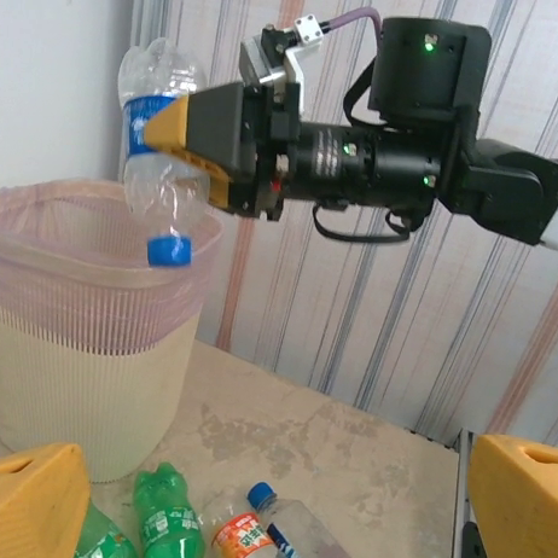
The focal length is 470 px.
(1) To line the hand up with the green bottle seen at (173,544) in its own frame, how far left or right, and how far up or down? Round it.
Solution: The gripper should go 4 inches to the left and 14 inches down.
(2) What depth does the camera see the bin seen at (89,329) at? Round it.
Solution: Around 18 inches.
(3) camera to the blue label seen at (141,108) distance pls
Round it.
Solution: 12 inches, roughly.
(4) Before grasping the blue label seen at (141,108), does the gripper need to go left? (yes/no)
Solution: Yes
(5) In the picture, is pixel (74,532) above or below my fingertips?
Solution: In the picture, pixel (74,532) is below the fingertips.
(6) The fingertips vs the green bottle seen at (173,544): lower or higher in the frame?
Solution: The fingertips are higher in the frame.
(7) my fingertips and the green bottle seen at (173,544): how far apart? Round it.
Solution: About 17 inches straight-line.
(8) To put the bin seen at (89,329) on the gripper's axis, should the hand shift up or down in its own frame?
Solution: In the end effector's frame, the vertical direction toward the bin seen at (89,329) is down.
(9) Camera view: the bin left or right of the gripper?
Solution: From what I can see, left.
